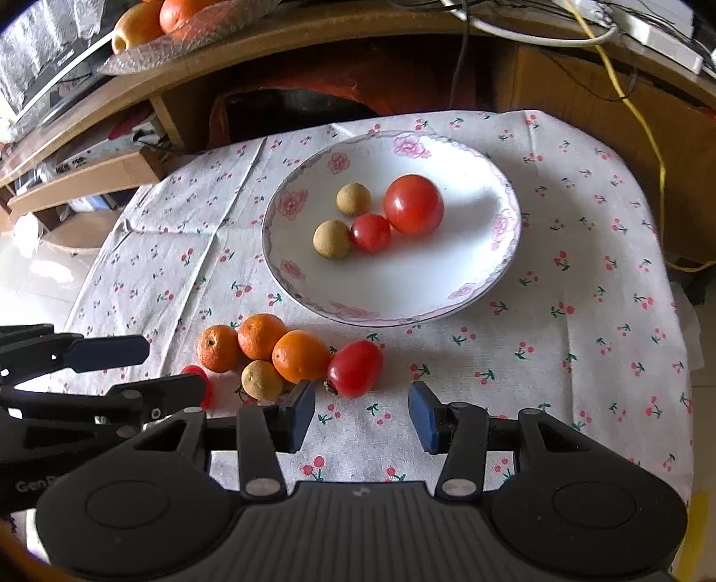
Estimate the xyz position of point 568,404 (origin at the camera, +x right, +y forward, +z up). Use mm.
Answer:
(127, 169, -57)

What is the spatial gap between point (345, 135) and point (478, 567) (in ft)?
1.16

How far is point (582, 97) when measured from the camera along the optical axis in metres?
0.22

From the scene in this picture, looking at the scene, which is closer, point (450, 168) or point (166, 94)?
point (450, 168)

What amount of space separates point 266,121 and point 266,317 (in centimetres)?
31.3

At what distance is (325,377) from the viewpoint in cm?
19.2

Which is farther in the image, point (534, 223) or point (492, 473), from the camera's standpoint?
point (534, 223)

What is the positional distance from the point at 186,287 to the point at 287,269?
0.11m

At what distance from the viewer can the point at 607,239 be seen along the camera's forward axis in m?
0.21

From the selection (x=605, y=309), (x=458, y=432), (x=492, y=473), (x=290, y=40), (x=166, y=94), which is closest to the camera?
(x=458, y=432)

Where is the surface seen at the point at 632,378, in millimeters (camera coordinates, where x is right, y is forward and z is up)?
(182, 164, -44)

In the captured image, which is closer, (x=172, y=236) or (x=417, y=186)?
(x=417, y=186)

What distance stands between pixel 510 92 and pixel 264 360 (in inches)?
13.63

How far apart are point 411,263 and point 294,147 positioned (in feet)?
0.66

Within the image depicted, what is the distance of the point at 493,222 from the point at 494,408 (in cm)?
12.6

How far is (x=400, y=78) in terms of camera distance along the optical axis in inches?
12.75

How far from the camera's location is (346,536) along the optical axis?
45 millimetres

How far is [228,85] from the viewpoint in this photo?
343mm

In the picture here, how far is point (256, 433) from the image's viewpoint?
0.08 meters

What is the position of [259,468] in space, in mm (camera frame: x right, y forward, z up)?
(-21, 63, -33)

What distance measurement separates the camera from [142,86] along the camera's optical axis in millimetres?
237

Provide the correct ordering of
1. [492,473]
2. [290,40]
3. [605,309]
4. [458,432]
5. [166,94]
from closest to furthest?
[458,432]
[492,473]
[605,309]
[290,40]
[166,94]

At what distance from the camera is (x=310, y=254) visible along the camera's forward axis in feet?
0.78
